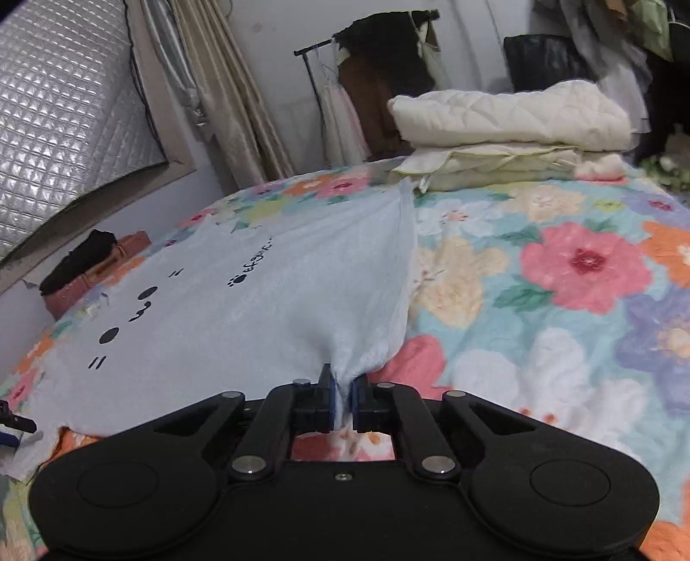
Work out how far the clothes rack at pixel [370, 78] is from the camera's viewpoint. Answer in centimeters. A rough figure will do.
101
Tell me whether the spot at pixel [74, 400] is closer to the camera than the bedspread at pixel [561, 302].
No.
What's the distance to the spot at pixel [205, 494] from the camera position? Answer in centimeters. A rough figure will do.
5
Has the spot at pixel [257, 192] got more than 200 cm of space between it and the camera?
No.
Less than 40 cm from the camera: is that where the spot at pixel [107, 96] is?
No.
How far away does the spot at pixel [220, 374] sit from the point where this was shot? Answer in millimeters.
264
